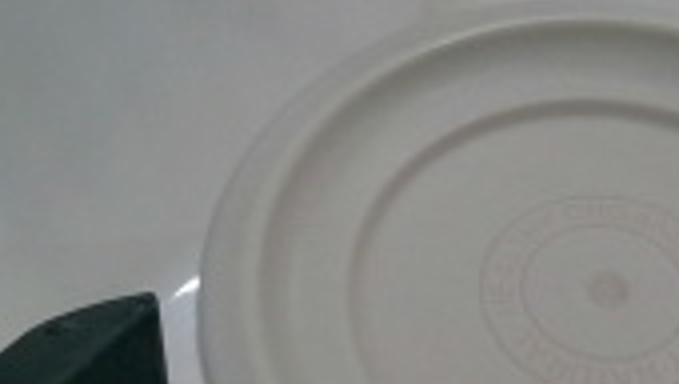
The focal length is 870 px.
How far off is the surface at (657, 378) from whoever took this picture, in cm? 7.7
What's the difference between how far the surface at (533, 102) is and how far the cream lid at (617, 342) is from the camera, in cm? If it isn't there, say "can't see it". 2.1
